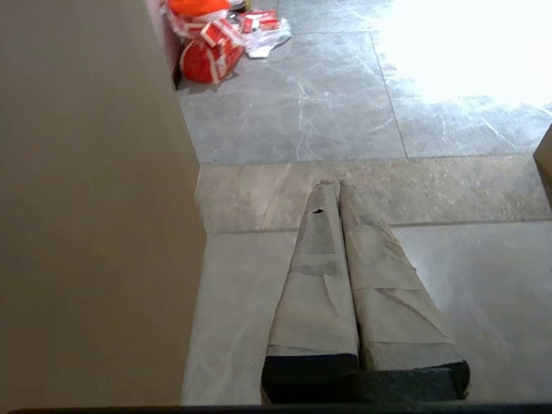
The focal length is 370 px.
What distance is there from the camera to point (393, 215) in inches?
37.01

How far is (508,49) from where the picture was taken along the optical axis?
143.9cm

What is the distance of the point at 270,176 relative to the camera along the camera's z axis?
1.064 meters

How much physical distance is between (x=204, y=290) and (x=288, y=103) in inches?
28.60

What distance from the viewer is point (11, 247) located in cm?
32.8

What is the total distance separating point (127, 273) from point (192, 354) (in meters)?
0.306

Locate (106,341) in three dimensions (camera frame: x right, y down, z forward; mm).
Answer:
(-203, 162, 463)

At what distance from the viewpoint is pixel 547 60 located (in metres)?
1.366

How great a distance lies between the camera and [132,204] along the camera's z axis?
1.837ft

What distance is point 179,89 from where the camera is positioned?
138.6cm

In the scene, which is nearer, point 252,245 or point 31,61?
point 31,61

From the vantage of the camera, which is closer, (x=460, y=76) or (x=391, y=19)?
(x=460, y=76)

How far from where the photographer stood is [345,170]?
1059 mm

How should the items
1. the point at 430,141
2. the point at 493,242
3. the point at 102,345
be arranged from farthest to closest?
1. the point at 430,141
2. the point at 493,242
3. the point at 102,345

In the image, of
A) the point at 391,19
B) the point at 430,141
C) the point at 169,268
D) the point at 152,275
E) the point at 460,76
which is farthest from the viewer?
the point at 391,19

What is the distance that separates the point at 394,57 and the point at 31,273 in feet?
4.732

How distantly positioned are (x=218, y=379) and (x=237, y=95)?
0.951m

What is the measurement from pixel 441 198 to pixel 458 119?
1.188 feet

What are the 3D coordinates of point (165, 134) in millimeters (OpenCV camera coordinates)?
(-202, -133, 713)

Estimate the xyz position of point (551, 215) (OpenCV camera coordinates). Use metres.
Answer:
(0.698, 0.021, 0.900)

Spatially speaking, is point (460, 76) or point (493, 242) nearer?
point (493, 242)

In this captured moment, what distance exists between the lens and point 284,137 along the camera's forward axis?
117.5 centimetres

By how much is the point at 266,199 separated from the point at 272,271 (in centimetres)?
22.0
